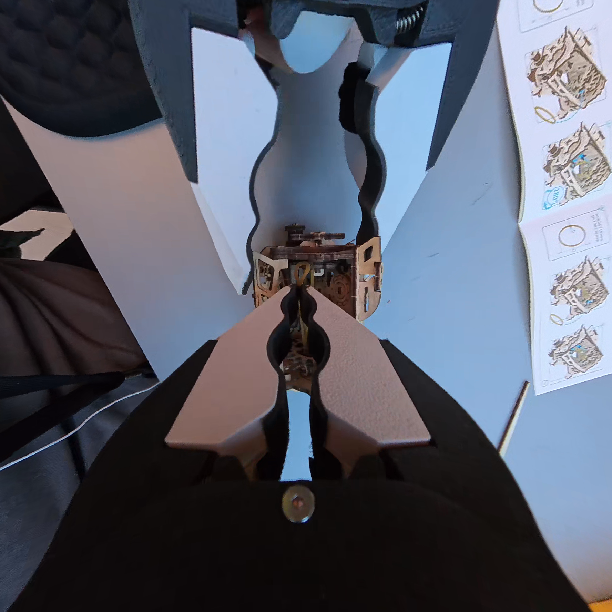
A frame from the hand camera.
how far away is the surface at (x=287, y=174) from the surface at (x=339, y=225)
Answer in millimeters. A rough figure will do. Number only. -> 49
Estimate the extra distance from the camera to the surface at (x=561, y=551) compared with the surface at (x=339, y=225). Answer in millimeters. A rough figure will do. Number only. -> 103
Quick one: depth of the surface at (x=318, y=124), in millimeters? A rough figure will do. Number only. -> 182
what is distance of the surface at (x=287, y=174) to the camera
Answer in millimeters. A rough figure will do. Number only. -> 189
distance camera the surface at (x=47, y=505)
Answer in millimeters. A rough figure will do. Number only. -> 186
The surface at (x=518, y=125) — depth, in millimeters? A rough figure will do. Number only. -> 184
